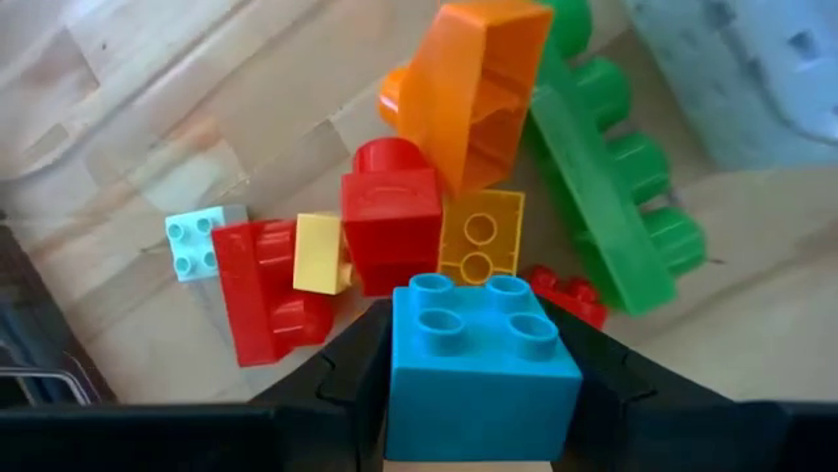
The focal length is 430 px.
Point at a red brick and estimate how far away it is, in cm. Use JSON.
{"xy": [390, 226], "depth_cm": 13.5}
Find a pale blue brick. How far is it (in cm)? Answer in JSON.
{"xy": [194, 244], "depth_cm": 19.7}
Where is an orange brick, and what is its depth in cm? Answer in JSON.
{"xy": [470, 85], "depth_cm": 12.9}
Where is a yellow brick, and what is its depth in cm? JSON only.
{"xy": [481, 235], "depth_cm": 17.0}
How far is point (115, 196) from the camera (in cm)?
23.5
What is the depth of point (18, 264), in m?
0.249
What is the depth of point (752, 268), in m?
0.177
